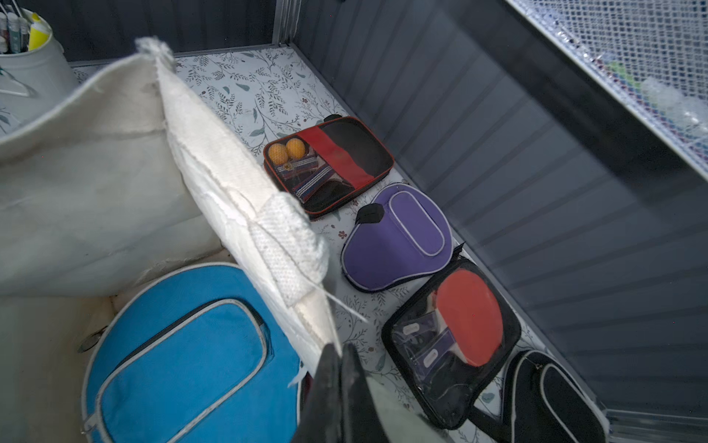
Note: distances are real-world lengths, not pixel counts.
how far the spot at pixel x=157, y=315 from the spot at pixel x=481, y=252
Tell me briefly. About 60.9 centimeters apart.
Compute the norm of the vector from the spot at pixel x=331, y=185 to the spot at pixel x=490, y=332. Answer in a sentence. That's roughly 39.4 centimeters.
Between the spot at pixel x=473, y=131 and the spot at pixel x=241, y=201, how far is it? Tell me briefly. 50.6 centimeters
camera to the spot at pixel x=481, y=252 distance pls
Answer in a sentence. The camera is 58.2 centimeters from the spot at pixel x=481, y=252.
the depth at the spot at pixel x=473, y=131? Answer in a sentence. The spot at pixel x=473, y=131 sits about 48.8 centimeters away.
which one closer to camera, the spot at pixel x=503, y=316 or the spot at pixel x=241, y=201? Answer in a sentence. The spot at pixel x=241, y=201 is nearer the lens.
